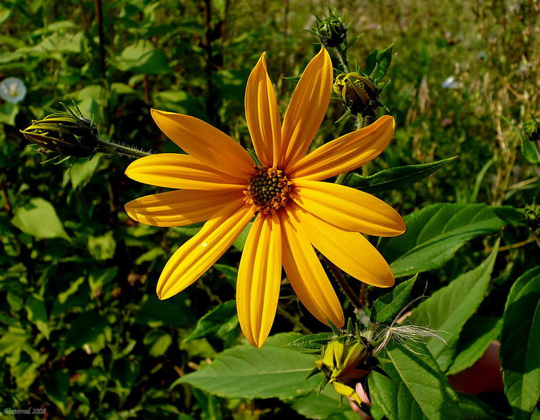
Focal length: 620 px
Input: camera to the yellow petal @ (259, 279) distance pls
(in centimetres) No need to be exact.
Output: 18
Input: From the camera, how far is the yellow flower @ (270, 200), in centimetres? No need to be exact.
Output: 19
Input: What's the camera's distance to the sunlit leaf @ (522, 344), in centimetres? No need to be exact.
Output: 20
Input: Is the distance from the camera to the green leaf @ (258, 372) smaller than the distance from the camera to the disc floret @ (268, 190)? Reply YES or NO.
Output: NO.
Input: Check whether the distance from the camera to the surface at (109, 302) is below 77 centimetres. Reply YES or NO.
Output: YES.
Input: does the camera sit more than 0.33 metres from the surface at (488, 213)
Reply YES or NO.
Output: NO.
